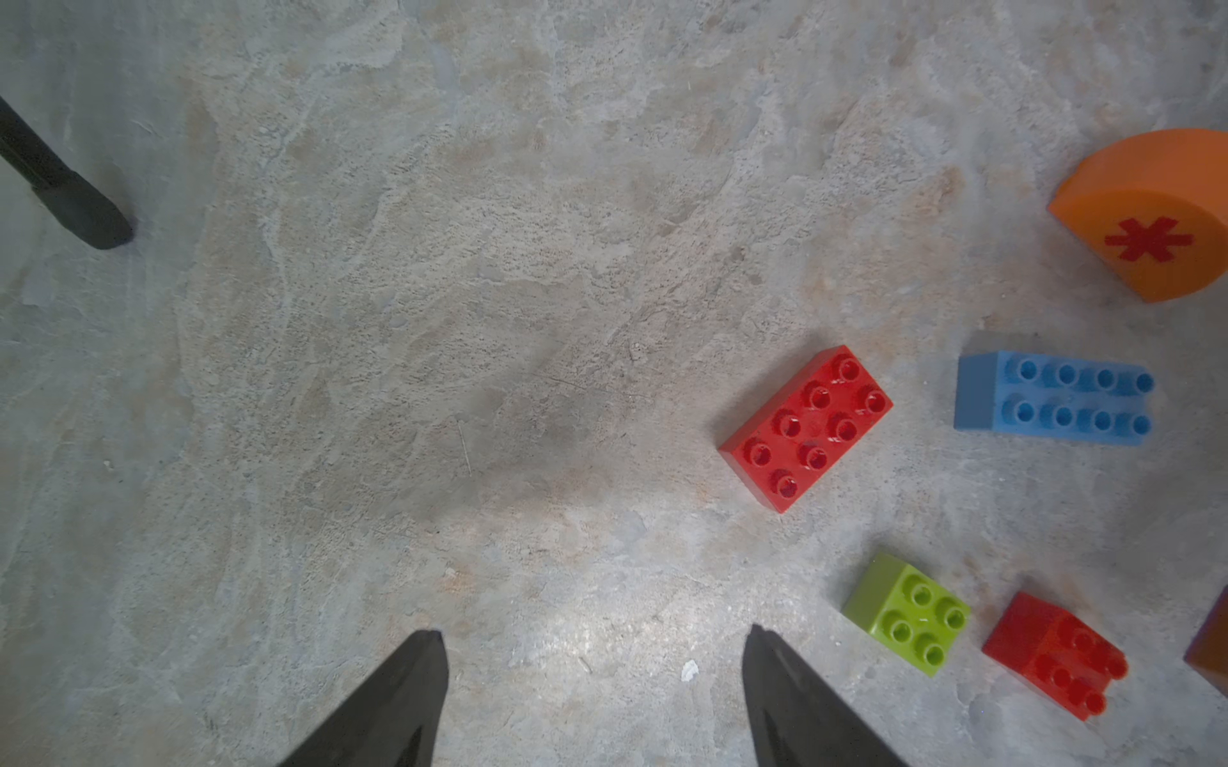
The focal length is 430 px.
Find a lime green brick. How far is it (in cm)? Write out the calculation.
Position in the image: (902, 608)
Edges: (885, 645), (930, 579)
Size in pixels = √((930 − 885)² + (645 − 579)²) = 80 px
Physical size ≈ 3.1 cm
Depth = focal length × physical size ÷ size in pixels = 430 × 3.1 ÷ 80 = 16.7 cm
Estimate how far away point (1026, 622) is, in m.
0.180
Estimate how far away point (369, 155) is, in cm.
18.7
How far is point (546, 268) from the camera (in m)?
0.188
